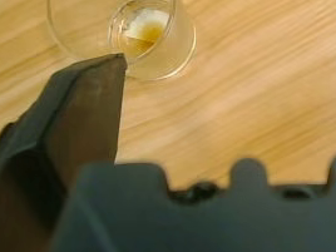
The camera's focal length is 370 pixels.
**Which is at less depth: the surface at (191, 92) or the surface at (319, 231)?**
The surface at (319, 231).

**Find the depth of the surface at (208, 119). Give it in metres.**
Approx. 0.28 metres.

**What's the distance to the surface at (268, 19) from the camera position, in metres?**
Approx. 0.26 metres.

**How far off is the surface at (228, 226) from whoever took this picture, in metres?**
Approx. 0.05 metres.

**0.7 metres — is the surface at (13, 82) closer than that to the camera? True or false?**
True.

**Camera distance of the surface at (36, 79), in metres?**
Approx. 0.31 metres.

